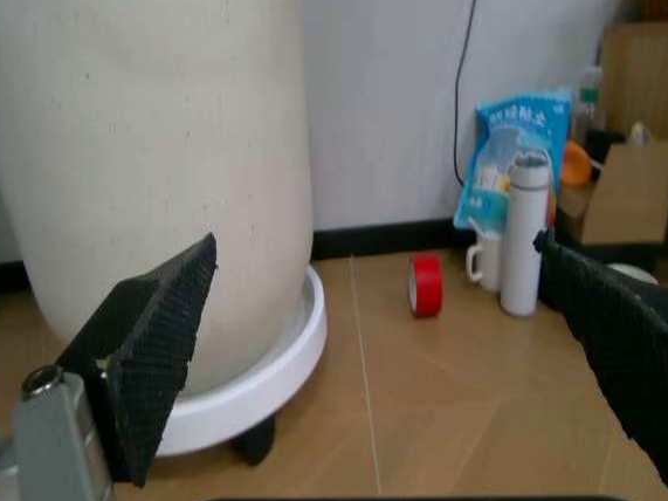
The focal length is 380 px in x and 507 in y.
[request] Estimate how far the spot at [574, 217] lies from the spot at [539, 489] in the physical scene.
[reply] 39.8 cm
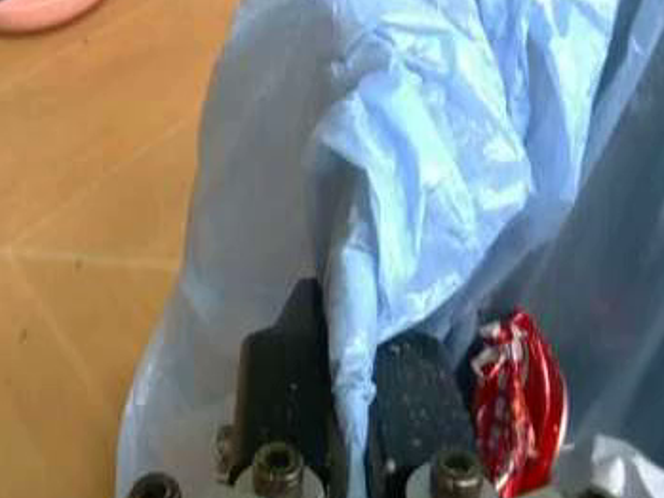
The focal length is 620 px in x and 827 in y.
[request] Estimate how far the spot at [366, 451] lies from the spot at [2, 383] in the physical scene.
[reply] 41.3 cm
